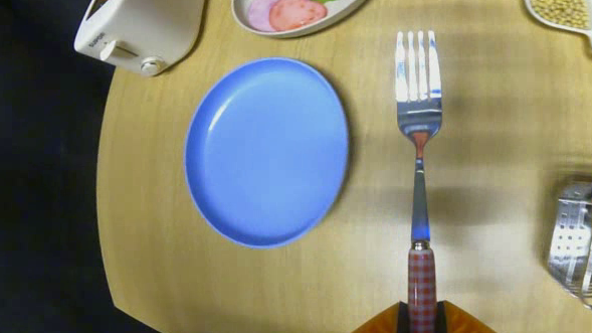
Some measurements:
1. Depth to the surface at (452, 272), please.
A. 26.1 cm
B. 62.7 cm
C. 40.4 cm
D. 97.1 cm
A
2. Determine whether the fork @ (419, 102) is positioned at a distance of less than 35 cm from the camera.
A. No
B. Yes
B
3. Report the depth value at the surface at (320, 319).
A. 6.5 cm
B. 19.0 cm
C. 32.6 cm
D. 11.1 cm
C
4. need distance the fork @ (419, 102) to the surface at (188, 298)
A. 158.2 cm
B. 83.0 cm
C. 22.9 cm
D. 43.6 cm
D
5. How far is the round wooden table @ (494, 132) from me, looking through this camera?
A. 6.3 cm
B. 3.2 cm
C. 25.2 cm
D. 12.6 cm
C
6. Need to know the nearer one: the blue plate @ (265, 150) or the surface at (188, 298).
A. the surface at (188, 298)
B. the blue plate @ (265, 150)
B
